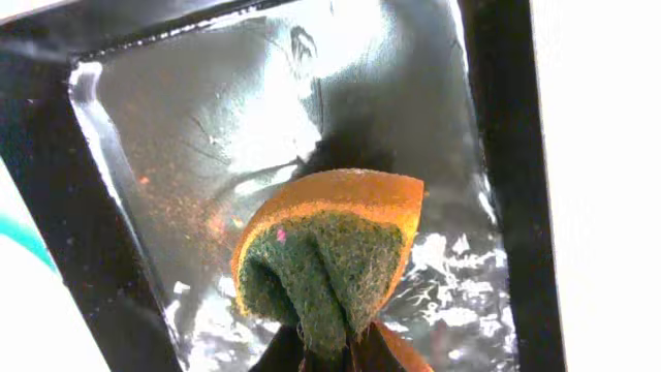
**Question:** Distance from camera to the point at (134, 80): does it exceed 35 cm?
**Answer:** no

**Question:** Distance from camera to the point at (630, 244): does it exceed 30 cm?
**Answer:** no

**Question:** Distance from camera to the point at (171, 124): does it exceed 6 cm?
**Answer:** yes

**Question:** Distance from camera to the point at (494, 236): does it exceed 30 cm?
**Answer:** no

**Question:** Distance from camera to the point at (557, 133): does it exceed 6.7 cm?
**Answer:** yes

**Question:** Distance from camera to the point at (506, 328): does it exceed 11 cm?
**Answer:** yes

